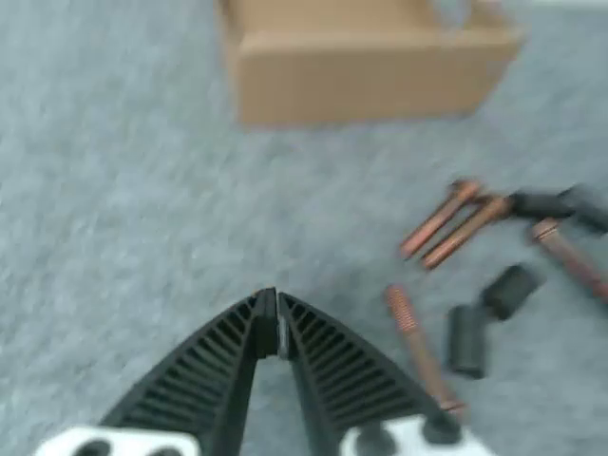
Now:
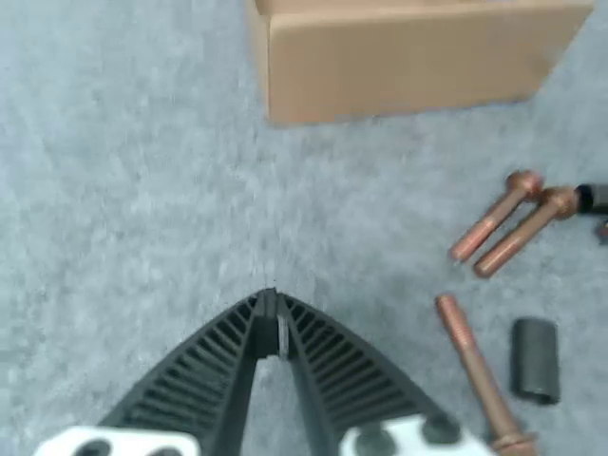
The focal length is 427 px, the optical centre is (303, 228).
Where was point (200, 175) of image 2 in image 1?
[175, 172]
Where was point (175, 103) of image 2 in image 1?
[151, 104]
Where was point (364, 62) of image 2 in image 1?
[328, 75]
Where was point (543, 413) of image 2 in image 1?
[474, 386]
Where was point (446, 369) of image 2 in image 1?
[392, 347]
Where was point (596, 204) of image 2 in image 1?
[527, 209]
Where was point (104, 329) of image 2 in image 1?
[82, 310]
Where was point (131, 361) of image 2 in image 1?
[108, 339]
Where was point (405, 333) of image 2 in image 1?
[358, 317]
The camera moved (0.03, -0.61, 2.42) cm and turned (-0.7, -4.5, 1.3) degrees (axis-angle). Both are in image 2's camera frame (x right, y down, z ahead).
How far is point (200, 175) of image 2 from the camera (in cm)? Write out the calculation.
Match in image 1: (175, 172)
Lens distortion: small
Corrected for the turn = (175, 172) rotated by (0.7, 4.5, -1.3) degrees = (209, 170)
Shift in x = 209 - 200 = 9 px, too small to triangulate
Depth ≈ 25.0 cm
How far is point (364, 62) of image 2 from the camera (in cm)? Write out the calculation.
Match in image 1: (328, 75)
Lens distortion: small
Corrected for the turn = (328, 75) rotated by (0.7, 4.5, -1.3) degrees = (358, 67)
Shift in x = 358 - 364 = -6 px, too small to triangulate
Depth ≈ 24.4 cm
